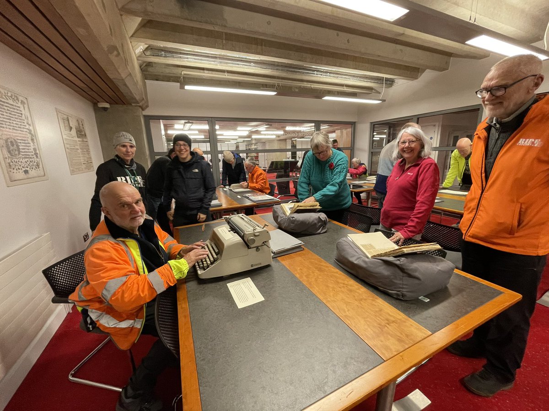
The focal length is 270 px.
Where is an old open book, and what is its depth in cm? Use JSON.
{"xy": [386, 245], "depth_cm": 120.9}
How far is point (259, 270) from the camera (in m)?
1.293
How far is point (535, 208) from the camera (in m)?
1.096
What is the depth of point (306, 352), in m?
0.837
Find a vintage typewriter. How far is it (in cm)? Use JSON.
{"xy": [235, 248], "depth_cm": 121.1}
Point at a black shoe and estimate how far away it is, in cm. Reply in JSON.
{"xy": [485, 383], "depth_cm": 132.1}
